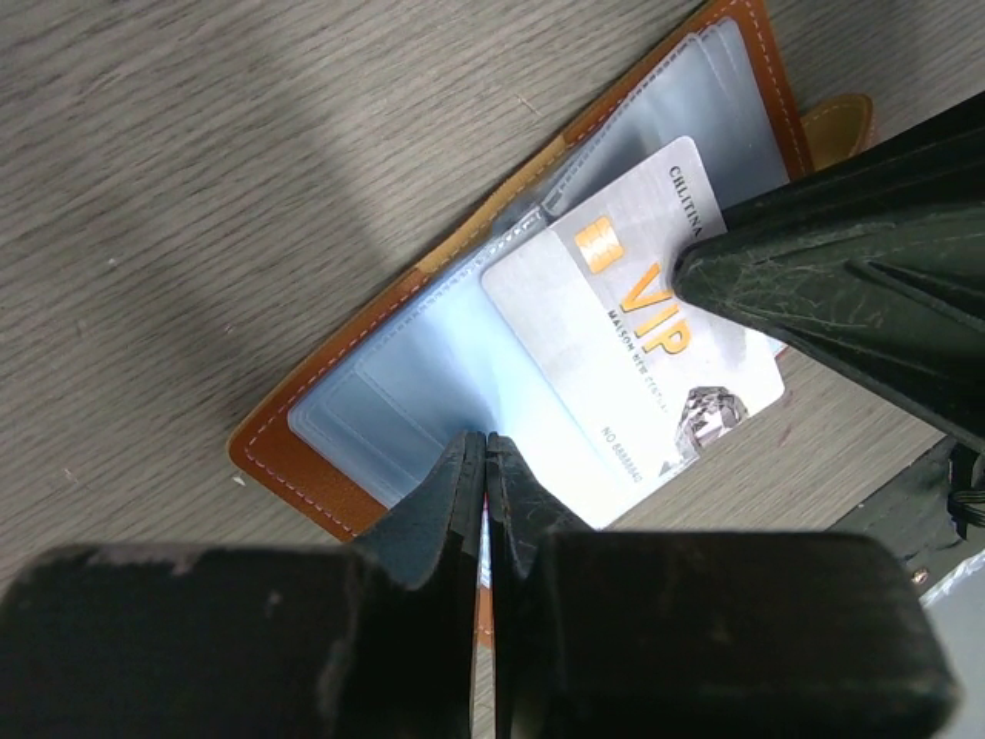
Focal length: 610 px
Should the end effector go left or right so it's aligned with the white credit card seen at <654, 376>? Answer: Right
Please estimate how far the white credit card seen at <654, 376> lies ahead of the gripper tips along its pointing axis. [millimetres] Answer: 21 millimetres
